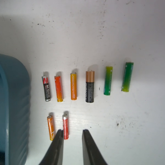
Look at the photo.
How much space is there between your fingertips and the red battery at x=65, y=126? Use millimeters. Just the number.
75
